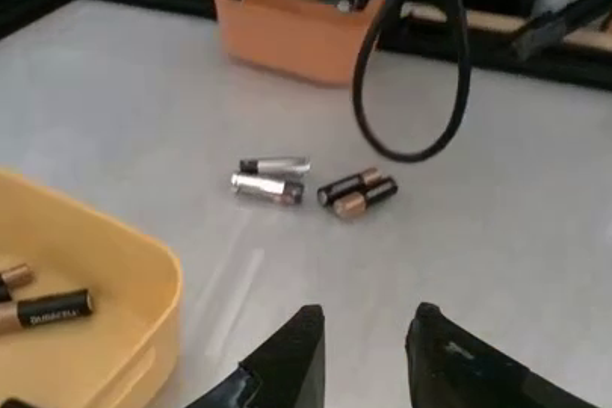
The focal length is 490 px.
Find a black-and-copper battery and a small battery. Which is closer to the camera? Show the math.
Black-and-copper battery: at (14, 316), depth ≈ 23.7 cm
Small battery: at (281, 192), depth ≈ 32.4 cm
Compare the depths: 23.7 < 32.4
Closer to the camera: black-and-copper battery
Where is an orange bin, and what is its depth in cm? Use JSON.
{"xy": [289, 34], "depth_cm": 42.7}
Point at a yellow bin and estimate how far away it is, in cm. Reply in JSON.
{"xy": [86, 366], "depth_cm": 23.2}
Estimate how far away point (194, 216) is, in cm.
31.7
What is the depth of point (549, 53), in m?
0.504
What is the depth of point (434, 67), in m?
0.499
